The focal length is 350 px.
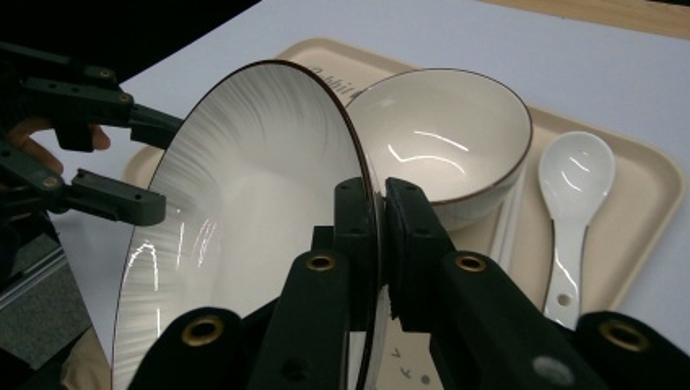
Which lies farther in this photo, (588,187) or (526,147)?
(588,187)

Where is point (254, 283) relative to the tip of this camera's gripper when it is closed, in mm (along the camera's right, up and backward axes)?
(-55, -37, -69)

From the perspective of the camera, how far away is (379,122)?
25.1 cm

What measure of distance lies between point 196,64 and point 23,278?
1.183 metres

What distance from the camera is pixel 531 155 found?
0.845ft

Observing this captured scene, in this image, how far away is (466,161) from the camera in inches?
10.04

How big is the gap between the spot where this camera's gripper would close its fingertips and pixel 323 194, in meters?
0.054

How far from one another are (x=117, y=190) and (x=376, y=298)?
15.0 centimetres

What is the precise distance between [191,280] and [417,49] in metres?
0.313

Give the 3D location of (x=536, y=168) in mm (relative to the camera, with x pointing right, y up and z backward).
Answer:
(137, 20, -249)

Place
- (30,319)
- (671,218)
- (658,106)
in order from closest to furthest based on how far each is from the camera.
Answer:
(671,218), (658,106), (30,319)

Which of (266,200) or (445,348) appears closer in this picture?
(445,348)

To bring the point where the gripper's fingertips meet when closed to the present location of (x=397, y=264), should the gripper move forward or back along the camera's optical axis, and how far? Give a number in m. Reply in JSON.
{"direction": "back", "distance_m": 0.031}

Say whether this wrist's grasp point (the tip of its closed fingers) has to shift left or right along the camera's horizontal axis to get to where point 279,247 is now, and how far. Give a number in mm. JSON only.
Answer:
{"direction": "left", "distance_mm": 41}

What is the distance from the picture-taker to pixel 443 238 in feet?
0.251

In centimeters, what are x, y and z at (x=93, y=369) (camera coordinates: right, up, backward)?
(-24.8, -17.3, -34.8)

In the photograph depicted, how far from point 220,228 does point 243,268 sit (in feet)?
0.101

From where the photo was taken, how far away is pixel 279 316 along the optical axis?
2.26 inches

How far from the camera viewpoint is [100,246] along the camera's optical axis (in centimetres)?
30.0

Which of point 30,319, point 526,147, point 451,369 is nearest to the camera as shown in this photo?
point 451,369

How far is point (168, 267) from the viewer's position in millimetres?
203

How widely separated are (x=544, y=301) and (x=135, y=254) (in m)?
0.229

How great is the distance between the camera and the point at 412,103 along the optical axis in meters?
0.250

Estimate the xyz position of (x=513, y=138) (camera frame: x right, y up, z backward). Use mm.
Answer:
(101, 34, -208)

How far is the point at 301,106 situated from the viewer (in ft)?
0.515

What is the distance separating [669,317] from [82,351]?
1.595 ft

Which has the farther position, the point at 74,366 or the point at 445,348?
the point at 74,366
